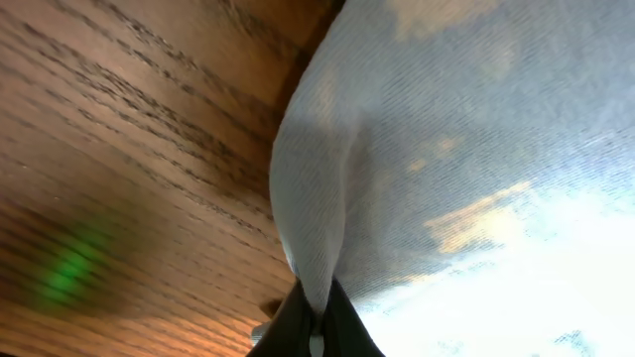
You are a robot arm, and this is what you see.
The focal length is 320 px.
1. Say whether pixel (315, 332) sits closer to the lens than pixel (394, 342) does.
yes
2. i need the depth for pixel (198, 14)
approximately 0.049m
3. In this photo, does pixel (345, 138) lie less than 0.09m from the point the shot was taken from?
yes
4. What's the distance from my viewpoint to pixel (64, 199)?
approximately 0.072m
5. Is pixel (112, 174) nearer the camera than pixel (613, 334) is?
yes
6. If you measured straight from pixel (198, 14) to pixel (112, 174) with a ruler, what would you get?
approximately 0.040m
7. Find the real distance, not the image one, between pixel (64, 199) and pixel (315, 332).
approximately 0.065m
